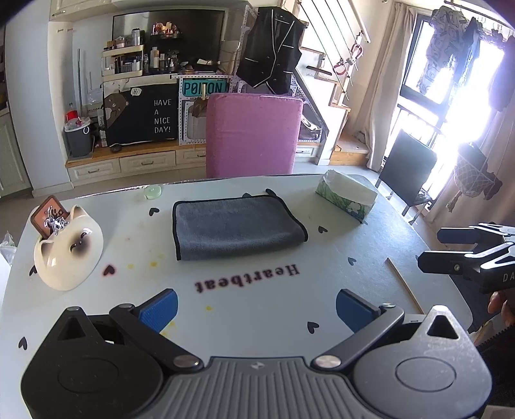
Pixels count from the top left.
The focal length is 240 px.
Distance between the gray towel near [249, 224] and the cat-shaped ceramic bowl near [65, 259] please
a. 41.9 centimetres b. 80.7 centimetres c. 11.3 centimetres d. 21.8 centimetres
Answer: a
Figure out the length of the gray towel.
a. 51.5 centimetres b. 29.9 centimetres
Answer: b
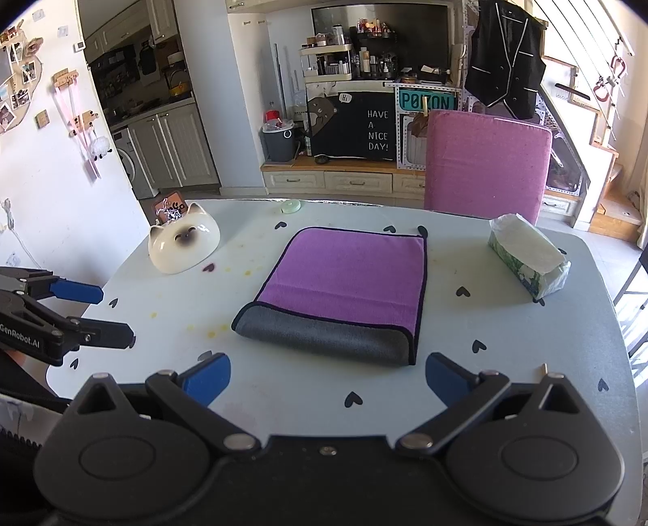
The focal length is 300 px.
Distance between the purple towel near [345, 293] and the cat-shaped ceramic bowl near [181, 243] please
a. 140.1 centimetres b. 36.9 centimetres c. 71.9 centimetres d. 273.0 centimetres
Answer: b
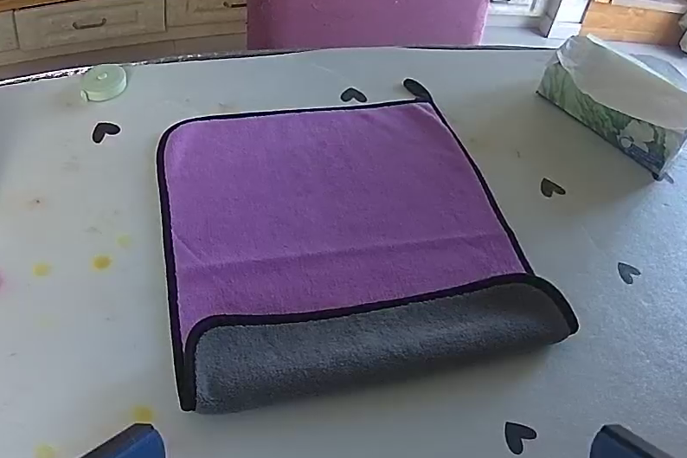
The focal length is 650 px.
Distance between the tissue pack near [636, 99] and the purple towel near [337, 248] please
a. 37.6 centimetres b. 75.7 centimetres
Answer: a
